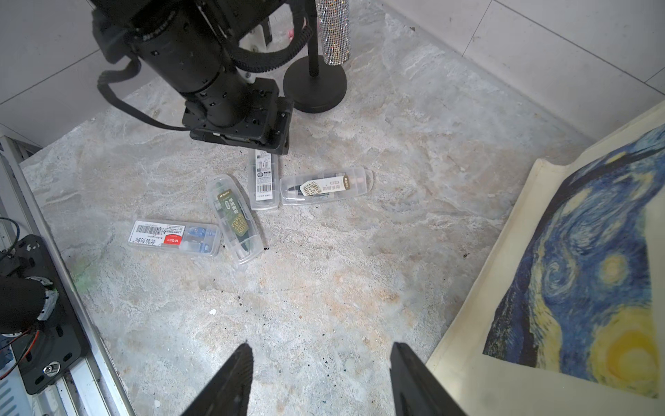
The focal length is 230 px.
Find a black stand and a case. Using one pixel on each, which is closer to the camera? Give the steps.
Black stand: pixel (315, 81), depth ≈ 41.5 cm
Case: pixel (229, 207), depth ≈ 35.6 cm
Comparison: 35.6 < 41.5
Closer to the camera: case
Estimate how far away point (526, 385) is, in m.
0.17
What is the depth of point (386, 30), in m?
0.48
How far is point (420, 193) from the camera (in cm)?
35.6
